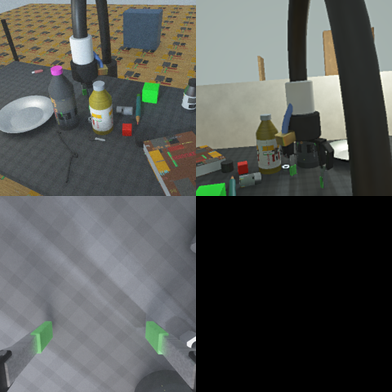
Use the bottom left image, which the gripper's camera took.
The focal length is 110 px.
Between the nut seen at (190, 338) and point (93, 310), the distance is 95 millimetres.
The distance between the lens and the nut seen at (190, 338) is 104 millimetres.
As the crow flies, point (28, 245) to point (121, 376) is 167 millimetres.
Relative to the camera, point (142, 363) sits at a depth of 120 millimetres.
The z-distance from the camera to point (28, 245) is 102 millimetres.
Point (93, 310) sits 111 millimetres from the camera.
